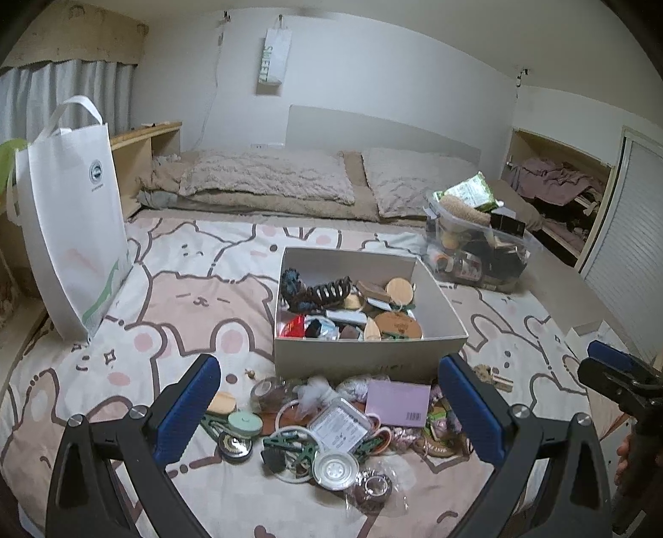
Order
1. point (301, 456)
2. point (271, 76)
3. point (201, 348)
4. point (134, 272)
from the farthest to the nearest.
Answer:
point (271, 76)
point (134, 272)
point (201, 348)
point (301, 456)

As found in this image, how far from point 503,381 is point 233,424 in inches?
19.70

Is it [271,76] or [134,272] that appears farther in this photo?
[271,76]

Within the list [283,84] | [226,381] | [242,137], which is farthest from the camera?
[242,137]

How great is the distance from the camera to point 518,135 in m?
1.27

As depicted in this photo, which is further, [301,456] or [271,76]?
[271,76]

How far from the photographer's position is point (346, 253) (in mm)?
574

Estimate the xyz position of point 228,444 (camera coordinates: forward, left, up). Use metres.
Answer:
(0.273, 0.137, -0.233)

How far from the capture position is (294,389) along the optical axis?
0.35m

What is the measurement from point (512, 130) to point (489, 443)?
6.454ft

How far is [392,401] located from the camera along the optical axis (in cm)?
34.2

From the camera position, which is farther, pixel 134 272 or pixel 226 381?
pixel 134 272

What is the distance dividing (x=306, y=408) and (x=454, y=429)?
0.740 ft

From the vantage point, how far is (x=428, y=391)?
345 mm

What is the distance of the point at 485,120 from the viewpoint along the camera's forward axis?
1.25 meters

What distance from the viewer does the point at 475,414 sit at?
0.07 meters

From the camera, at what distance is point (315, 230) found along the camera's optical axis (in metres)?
0.86

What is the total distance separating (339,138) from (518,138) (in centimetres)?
125.6

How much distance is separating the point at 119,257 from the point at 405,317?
653 millimetres

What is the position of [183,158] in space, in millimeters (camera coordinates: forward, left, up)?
(984, 674, 517)

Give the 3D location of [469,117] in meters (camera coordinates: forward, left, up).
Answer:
(1.230, -0.832, 0.930)

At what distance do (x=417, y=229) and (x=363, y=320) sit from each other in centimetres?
66.1

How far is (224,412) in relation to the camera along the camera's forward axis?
30.8 cm
